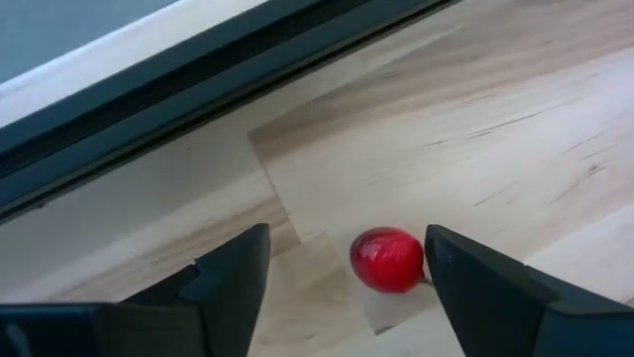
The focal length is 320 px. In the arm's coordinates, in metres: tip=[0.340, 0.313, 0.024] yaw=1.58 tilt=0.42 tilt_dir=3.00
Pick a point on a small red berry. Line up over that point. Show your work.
Small red berry: pixel (386, 260)
Spot straight below the gripper: (347, 236)
Gap right in the image ≈ 0.010 m
Gap up in the image ≈ -0.006 m
Image right, in the arm's axes = (cos(yaw), sin(yaw)) = (cos(1.58), sin(1.58)) = (-0.009, 1.000)
Image up, in the arm's axes = (-sin(yaw), cos(yaw)) = (-1.000, -0.009)
Move = gap right × image right + gap up × image up = 0.010 × (-0.009, 1.000) + (-0.006) × (-1.000, -0.009) = (0.006, 0.010) m
Target = tip + move = (0.340, 0.313) + (0.006, 0.010) = (0.346, 0.323) m
Distance to move = √(0.006² + 0.010²) = 0.012 m
Lined up to begin with (within 0.02 m)? 0.012 < 0.02, so yes
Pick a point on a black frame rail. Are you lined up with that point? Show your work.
Black frame rail: pixel (199, 90)
Spot straight below the gripper: (347, 236)
Gap right in the image ≈ -0.048 m
Gap up in the image ≈ 0.045 m
Image right, in the arm's axes = (cos(yaw), sin(yaw)) = (cos(1.58), sin(1.58)) = (-0.009, 1.000)
Image up, in the arm's axes = (-sin(yaw), cos(yaw)) = (-1.000, -0.009)
Move = gap right × image right + gap up × image up = -0.048 × (-0.009, 1.000) + 0.045 × (-1.000, -0.009) = (-0.045, -0.048) m
Target = tip + move = (0.340, 0.313) + (-0.045, -0.048) = (0.295, 0.265) m
Distance to move = √((-0.045)² + (-0.048)²) = 0.066 m
Lined up (within 0.02 m)? 0.066 ≥ 0.02, so no
